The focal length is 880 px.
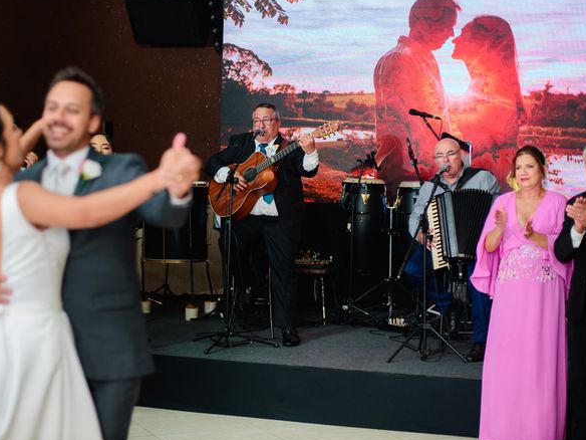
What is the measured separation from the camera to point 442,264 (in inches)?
228

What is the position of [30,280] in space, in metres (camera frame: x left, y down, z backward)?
(0.69, 0.16, -2.32)

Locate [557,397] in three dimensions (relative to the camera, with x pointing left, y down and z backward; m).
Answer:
(-1.44, 0.96, -4.77)

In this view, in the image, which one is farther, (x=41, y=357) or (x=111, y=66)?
(x=111, y=66)

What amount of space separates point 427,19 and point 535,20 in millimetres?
947

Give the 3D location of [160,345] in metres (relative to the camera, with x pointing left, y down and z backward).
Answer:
(0.92, 0.86, -6.06)

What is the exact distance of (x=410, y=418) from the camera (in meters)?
5.16

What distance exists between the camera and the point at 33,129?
2792 mm

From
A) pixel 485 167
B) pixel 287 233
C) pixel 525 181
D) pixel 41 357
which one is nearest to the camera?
pixel 41 357

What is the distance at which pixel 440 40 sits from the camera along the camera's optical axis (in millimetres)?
8042

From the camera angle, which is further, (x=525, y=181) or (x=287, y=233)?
(x=287, y=233)

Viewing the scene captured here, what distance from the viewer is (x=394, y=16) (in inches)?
319

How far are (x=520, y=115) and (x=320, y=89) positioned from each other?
1.87 m

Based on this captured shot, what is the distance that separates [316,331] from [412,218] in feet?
3.76

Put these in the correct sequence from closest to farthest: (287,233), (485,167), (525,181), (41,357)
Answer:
(41,357)
(525,181)
(287,233)
(485,167)

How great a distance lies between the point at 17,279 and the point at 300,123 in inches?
247

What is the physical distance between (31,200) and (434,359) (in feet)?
12.7

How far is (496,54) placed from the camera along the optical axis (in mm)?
7913

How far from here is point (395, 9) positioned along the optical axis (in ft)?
26.6

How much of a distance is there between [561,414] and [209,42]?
548 centimetres

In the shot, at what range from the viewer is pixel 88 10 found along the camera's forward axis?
29.7 ft

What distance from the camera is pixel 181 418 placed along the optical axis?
541 centimetres

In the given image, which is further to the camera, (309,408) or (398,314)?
(398,314)
